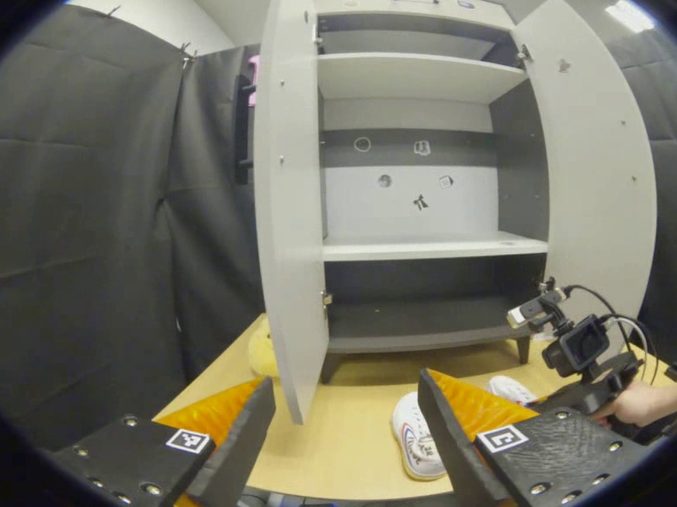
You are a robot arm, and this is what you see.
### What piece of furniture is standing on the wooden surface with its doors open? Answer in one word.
Cabinet

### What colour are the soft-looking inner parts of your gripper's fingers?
They are orange.

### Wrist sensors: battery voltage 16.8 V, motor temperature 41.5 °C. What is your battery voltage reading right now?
My battery voltage reads 16.8 V.

### what's the gap in depth from the surface at (x=570, y=248) to the surface at (x=348, y=63)
A rough figure will do.
4 inches

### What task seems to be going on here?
It looks like shoes are being put away in the open furniture using hand-held grippers.

